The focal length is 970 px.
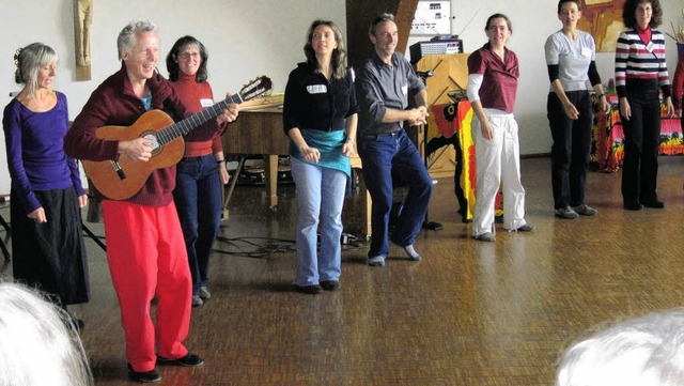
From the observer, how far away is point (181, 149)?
12.1ft

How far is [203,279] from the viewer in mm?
4910

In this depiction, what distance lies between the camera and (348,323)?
4414 mm

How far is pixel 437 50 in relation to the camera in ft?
29.3

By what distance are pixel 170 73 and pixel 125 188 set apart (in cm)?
139

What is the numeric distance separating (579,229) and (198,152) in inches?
115

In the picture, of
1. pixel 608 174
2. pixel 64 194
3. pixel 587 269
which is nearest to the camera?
pixel 64 194

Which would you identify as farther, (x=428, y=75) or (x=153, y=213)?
(x=428, y=75)

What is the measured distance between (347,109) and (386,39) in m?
0.62

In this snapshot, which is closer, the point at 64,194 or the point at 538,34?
the point at 64,194

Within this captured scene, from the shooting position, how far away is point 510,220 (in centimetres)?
641

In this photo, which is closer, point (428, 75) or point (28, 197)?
point (28, 197)

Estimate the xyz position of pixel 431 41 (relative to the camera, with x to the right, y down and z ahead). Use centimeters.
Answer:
(83, -140, 898)

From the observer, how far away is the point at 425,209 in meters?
5.60

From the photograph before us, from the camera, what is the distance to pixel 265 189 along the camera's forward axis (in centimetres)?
812

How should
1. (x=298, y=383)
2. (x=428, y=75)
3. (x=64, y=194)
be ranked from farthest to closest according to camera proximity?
(x=428, y=75), (x=64, y=194), (x=298, y=383)

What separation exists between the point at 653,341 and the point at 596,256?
15.4 feet

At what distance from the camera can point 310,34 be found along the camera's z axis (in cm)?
486

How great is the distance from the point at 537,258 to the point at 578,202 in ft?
4.82

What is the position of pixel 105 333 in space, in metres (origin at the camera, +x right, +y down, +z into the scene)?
(-1.06, 0.62, 4.33)

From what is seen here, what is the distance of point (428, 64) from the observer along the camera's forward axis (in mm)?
8930

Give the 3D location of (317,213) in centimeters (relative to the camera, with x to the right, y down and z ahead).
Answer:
(-12, 10, 496)

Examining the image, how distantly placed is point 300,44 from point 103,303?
5.18 metres
